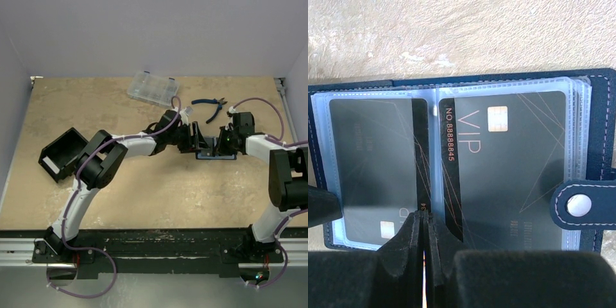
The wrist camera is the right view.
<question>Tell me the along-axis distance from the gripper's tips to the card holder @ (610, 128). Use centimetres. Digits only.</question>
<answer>0.6</answer>
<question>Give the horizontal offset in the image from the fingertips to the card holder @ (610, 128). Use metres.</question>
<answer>right: 0.079</answer>
